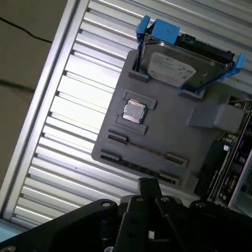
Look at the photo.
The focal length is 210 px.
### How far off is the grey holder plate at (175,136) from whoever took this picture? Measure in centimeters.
I'd estimate 36.5 centimeters.

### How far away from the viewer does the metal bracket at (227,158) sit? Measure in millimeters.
292 millimeters from the camera.

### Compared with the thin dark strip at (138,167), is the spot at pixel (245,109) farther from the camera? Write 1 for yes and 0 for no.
0

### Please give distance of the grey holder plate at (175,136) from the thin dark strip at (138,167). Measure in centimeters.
The distance is about 8.5 centimeters.

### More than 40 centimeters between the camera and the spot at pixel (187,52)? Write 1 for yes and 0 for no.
0

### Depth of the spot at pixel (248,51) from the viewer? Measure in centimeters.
The depth is 36.5 centimeters.

